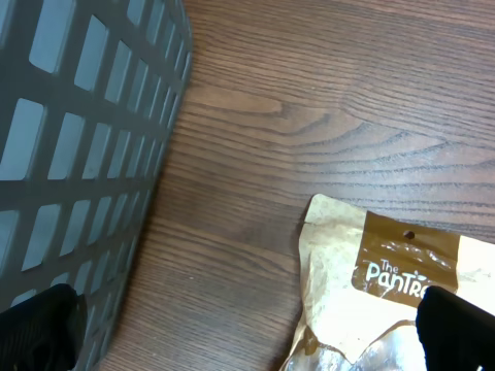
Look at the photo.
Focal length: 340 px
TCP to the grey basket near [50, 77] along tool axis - 0.047 m
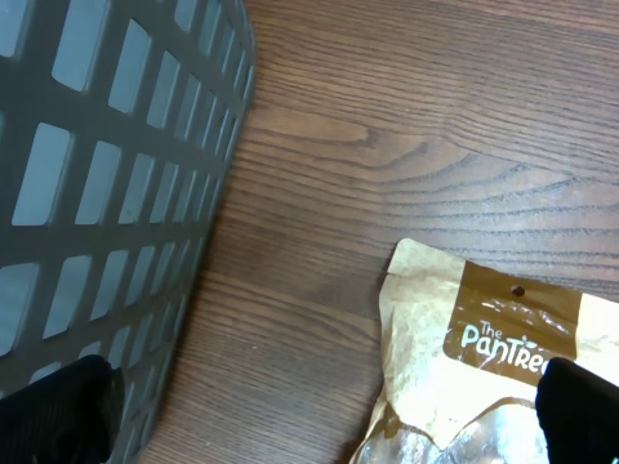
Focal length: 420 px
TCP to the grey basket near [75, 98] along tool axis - 0.046 m
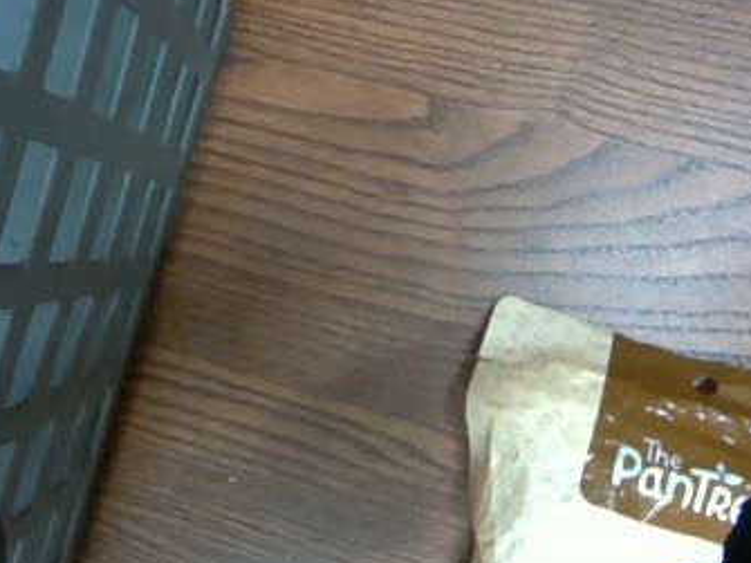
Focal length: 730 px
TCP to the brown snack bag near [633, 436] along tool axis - 0.124 m
